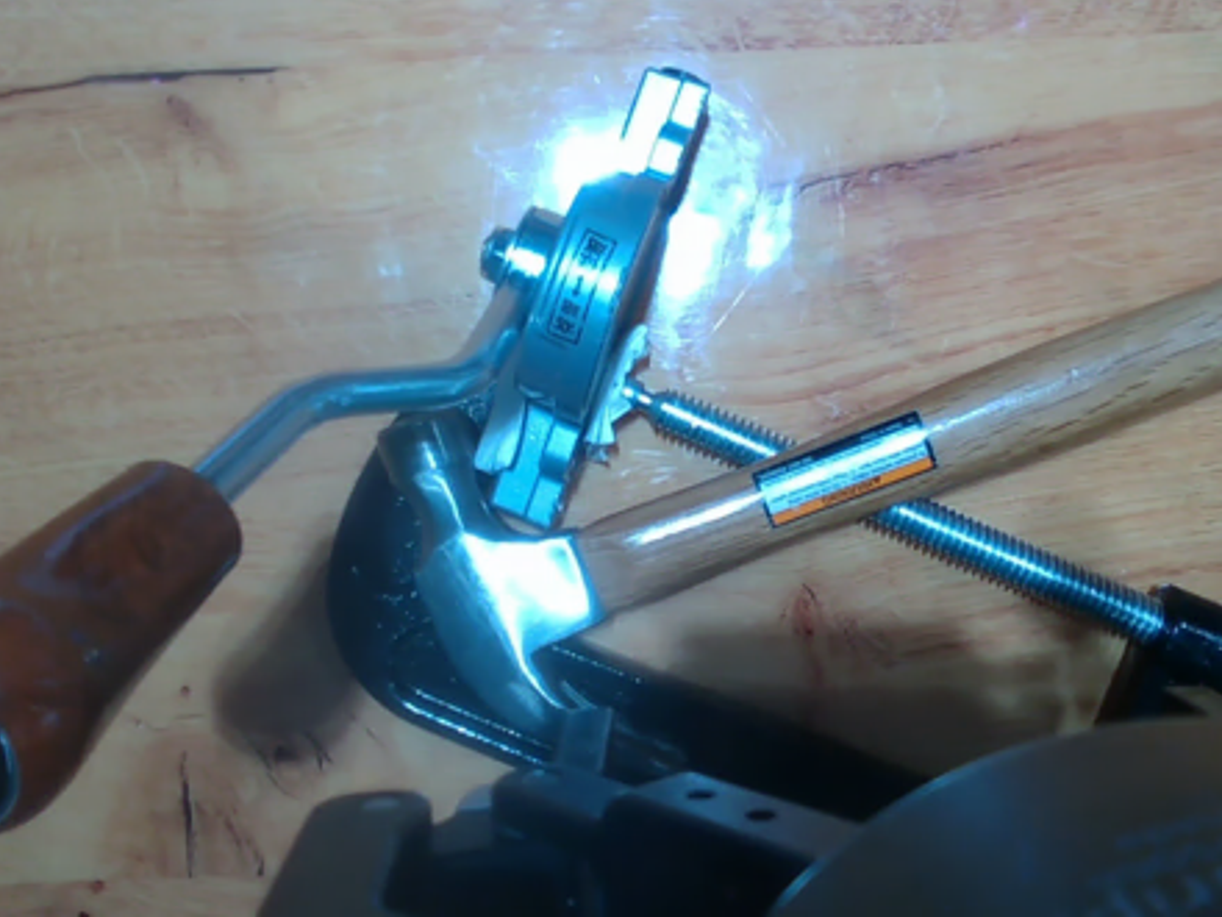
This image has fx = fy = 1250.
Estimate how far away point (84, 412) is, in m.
0.428
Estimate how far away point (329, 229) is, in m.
0.426
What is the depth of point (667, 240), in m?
0.413
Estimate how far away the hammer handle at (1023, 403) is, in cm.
38.8
